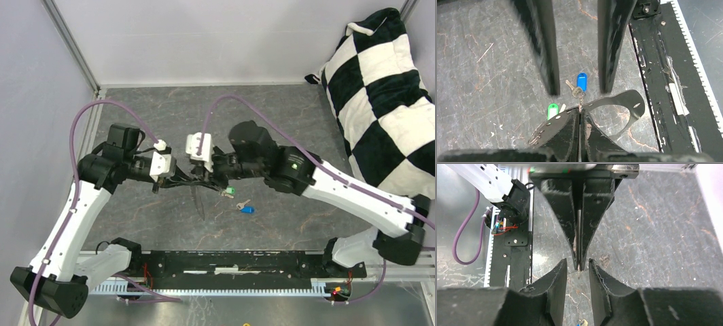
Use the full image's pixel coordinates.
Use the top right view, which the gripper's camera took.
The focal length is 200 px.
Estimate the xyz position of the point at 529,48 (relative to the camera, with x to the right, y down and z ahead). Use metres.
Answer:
(-0.133, -0.084, 0.519)

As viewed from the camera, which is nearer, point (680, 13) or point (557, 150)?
point (557, 150)

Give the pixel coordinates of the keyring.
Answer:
(580, 101)

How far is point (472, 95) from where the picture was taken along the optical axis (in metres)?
0.491

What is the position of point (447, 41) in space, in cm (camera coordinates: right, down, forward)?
(-39.1, -11.7, 58.5)

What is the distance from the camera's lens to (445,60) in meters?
0.553

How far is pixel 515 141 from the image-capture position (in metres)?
0.423

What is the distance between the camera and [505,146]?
422mm

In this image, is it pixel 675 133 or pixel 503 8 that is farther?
pixel 503 8

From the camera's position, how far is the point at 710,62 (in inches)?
16.48

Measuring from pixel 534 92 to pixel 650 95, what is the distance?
0.865 feet

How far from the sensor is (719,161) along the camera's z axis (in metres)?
0.339

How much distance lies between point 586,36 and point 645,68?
0.168 m

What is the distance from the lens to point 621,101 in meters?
0.427

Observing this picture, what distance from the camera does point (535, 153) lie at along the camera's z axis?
34 millimetres

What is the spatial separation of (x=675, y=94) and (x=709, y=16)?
0.722ft

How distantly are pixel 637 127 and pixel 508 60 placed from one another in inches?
14.15

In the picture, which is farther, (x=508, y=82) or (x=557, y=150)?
(x=508, y=82)
